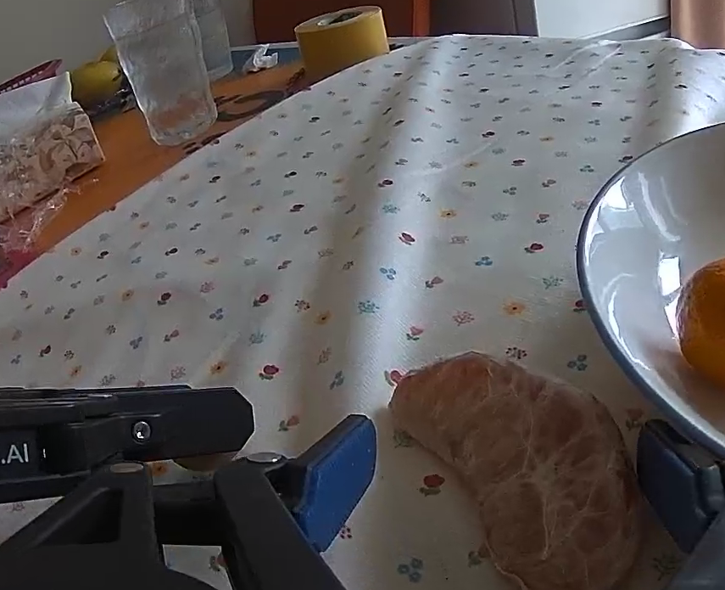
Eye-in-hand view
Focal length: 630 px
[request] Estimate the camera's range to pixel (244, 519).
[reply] Approximately 0.079 meters.
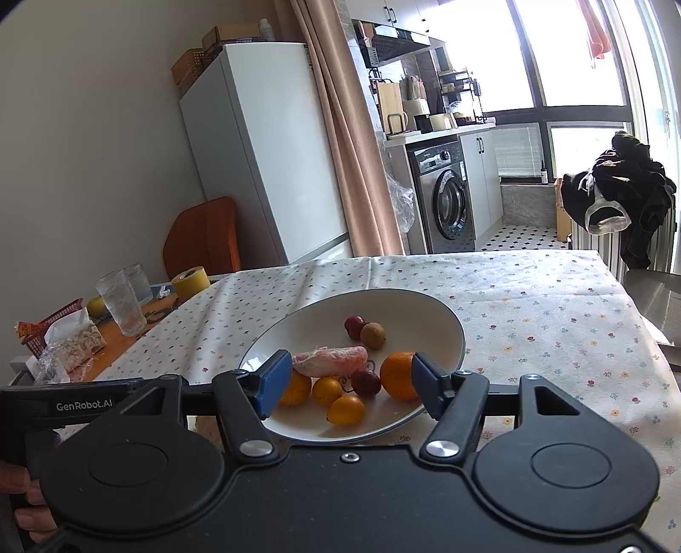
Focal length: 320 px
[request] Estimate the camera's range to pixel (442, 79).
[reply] Approximately 2.331 meters.
